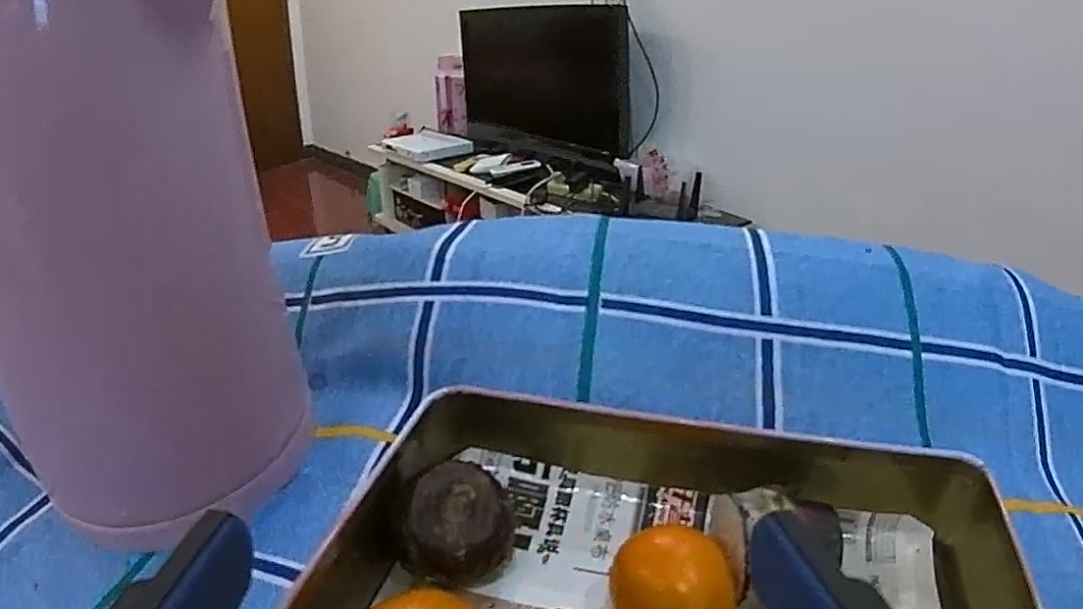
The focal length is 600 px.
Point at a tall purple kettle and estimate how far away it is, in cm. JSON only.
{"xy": [104, 225], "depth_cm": 15.2}
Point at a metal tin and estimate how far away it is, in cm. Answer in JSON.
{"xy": [320, 568], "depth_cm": 14.4}
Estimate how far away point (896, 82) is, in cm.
101.0
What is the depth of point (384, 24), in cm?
271.1
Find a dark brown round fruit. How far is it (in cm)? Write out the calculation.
Position in the image: (457, 524)
Edges: (399, 527), (515, 521)
Apparent span = √((515 − 399)² + (527 − 521)²) = 116 px
Actual span ≈ 3.7 cm
Distance = focal length × actual span ÷ apparent span = 600 × 3.7 ÷ 116 = 19.1 cm
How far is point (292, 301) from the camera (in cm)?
32.2
